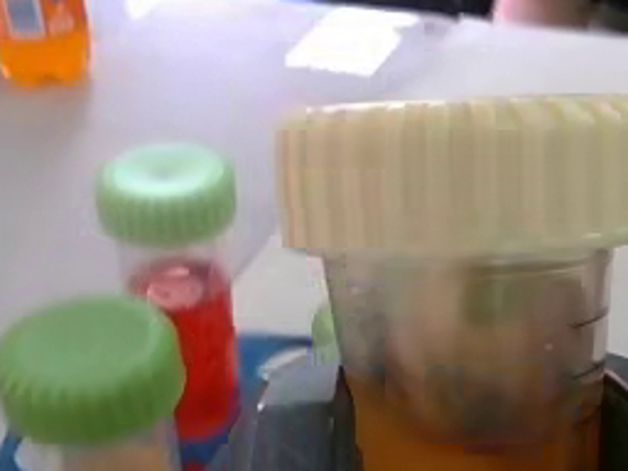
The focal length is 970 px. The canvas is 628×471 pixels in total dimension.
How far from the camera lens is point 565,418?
7.7 cm

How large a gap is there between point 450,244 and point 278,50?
64.1 centimetres

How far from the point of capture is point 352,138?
2.90 inches

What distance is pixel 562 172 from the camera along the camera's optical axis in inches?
2.76

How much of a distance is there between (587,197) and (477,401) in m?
0.02

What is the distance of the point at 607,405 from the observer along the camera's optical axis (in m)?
0.08

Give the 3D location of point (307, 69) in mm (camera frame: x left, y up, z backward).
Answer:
(3, 110, -662)

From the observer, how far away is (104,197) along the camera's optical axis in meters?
0.26

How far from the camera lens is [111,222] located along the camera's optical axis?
0.26m

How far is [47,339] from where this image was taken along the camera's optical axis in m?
0.19

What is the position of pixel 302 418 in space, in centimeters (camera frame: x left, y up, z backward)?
(0.1, -1.5, -7.7)

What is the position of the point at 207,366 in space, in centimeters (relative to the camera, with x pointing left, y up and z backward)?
(3.0, -3.8, -27.5)

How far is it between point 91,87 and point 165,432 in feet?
1.59

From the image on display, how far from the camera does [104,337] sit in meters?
0.19

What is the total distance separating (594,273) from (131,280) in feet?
0.66

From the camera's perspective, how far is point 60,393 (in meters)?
0.18
